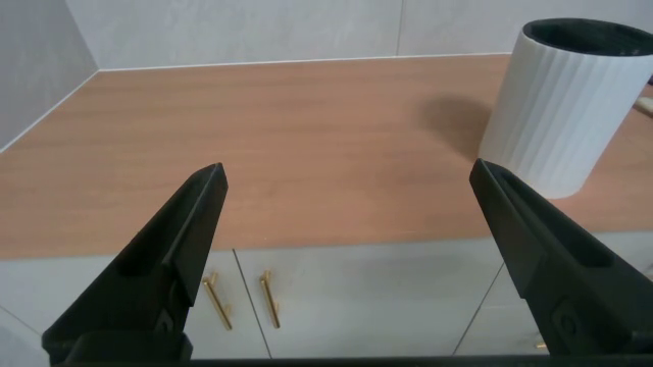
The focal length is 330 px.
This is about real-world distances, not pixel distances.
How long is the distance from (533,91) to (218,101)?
0.575 metres

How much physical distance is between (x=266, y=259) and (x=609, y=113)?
452 millimetres

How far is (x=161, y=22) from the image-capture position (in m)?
0.787

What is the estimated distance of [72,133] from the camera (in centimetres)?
62.7

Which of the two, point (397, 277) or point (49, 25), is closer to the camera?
point (397, 277)

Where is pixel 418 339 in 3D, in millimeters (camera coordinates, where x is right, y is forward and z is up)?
(208, 723, -337)

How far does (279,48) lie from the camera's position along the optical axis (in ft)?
2.771

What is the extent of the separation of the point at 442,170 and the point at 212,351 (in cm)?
59.2

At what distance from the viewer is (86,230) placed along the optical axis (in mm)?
441

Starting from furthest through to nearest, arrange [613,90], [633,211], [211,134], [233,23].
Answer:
[233,23], [211,134], [633,211], [613,90]

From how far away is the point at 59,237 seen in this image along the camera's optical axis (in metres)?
0.434

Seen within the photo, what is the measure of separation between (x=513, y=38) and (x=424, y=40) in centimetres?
23.8

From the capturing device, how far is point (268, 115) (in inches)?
25.86

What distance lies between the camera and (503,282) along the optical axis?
55.5 centimetres

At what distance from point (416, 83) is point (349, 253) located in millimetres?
493

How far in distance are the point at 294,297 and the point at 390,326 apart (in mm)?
243

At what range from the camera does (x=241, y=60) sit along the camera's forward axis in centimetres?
85.9

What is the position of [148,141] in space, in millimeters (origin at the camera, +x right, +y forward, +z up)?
(-321, 597, 84)

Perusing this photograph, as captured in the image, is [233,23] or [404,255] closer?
[404,255]

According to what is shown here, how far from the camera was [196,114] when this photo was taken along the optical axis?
0.666 metres

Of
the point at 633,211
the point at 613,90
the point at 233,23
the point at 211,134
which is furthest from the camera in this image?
the point at 233,23

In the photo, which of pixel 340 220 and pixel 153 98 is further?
pixel 153 98

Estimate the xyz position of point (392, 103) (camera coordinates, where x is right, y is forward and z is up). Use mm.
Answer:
(141, 688, 175)
